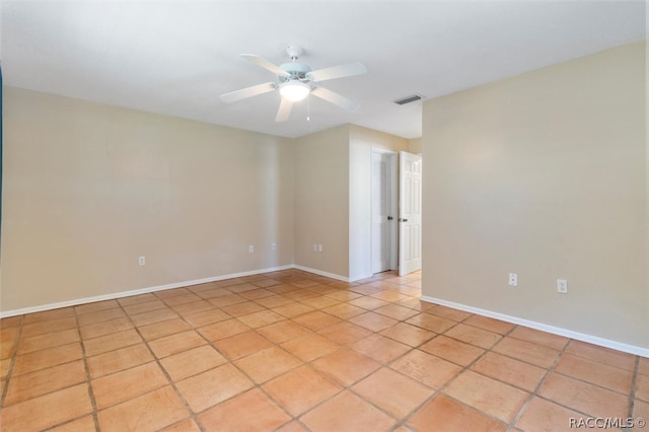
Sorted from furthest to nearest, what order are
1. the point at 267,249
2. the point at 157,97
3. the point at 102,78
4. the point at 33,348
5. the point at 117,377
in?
the point at 267,249 → the point at 157,97 → the point at 102,78 → the point at 33,348 → the point at 117,377

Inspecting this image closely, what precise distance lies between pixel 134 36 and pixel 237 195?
9.41 ft

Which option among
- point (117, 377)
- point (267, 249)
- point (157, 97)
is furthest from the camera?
point (267, 249)

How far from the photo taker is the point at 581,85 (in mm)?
2566

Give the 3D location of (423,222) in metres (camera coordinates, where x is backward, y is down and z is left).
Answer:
(-3.65, 0.08, -1.20)

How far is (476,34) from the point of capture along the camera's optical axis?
222cm

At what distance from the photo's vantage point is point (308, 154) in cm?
529

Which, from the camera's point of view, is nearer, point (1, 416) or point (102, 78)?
point (1, 416)

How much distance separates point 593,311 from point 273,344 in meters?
2.71

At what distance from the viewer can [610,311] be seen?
96.4 inches

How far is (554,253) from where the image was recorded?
8.97ft

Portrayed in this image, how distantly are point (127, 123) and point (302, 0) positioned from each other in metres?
3.11

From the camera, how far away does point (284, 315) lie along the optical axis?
3207 mm

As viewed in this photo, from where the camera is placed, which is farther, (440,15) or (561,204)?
(561,204)

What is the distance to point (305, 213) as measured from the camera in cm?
539

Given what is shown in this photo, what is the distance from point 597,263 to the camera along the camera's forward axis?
8.25 ft

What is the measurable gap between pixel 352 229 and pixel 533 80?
282 cm

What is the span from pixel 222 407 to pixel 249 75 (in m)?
2.67

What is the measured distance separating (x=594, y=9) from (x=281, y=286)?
4.14m

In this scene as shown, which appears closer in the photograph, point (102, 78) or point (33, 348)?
point (33, 348)

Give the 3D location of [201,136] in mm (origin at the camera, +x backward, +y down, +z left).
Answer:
(-4477, -1183, 1831)

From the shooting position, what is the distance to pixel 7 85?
3.10m

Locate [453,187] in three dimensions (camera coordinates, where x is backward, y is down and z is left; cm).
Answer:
(-340, -33, -146)
